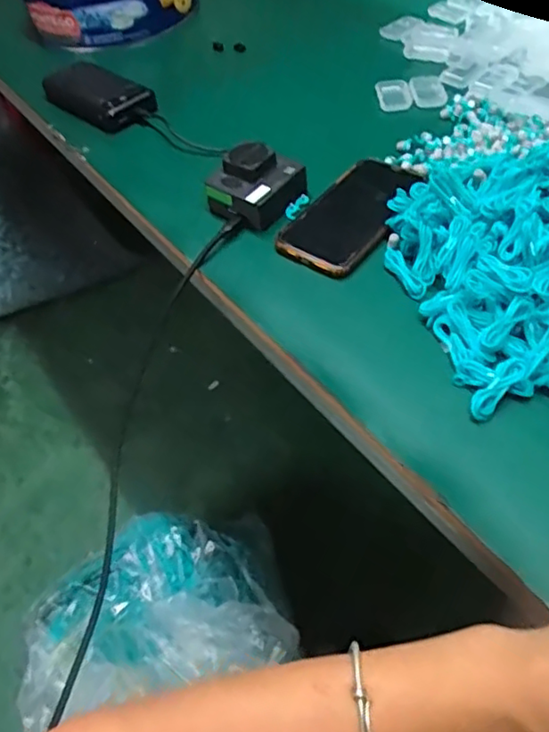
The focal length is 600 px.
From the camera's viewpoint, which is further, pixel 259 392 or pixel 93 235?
pixel 93 235

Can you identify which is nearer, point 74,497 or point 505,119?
point 505,119

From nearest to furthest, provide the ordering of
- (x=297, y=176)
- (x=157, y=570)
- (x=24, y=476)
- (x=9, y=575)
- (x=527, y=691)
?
(x=527, y=691) < (x=297, y=176) < (x=157, y=570) < (x=9, y=575) < (x=24, y=476)

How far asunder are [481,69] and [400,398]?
0.488 m

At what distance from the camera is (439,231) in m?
0.493

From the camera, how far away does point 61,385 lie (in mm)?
1510

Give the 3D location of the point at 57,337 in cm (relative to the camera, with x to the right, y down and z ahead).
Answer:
(-55.7, -7.4, 153.6)

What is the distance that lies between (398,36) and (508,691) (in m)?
0.777

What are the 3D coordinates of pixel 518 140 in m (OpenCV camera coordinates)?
(0.232, -0.215, 0.558)

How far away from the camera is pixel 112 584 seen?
0.961 meters

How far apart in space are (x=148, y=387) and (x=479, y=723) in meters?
1.258

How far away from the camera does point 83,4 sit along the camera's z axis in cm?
80.3

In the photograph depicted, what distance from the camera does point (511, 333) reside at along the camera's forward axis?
0.449 metres

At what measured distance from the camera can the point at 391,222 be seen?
528 millimetres

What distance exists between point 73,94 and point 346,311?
462mm

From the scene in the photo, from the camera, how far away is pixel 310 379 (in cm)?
45.8

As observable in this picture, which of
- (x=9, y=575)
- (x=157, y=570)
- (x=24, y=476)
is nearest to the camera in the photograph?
(x=157, y=570)

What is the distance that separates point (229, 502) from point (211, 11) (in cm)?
90.2

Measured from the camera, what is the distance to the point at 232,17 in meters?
0.912

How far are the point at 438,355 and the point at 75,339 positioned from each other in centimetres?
125.6

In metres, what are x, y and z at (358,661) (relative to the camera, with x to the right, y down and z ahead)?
(0.041, 0.142, 0.299)

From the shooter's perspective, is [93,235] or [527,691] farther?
[93,235]

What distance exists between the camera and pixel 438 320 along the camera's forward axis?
1.527ft
